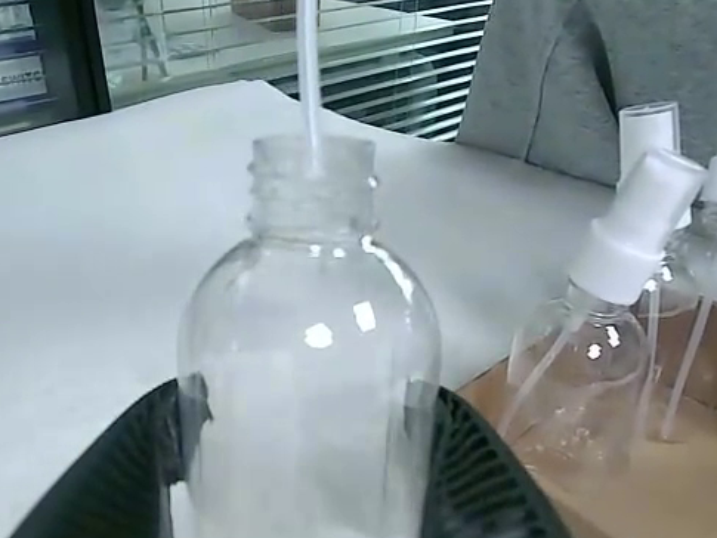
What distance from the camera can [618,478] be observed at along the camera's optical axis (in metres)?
0.272

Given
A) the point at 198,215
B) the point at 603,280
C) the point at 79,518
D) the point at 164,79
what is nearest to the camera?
the point at 79,518

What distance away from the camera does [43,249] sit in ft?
1.359

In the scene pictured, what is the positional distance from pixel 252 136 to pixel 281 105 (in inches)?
3.36

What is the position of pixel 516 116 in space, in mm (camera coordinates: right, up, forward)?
(115, 111, 497)

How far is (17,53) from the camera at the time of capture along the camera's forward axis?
80.2 centimetres

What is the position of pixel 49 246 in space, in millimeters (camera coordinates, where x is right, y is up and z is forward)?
(-196, 15, 418)

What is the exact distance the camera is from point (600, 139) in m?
0.448

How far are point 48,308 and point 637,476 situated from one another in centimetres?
30.5

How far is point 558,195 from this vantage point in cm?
49.7

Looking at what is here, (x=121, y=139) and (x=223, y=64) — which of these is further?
(x=223, y=64)

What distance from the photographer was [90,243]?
0.422m

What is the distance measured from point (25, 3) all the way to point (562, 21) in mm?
658

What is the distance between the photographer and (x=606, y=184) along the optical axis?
50.5cm

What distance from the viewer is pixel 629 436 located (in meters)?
0.273

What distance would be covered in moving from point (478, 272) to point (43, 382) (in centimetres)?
24.9

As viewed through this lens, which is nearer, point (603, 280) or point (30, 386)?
point (603, 280)
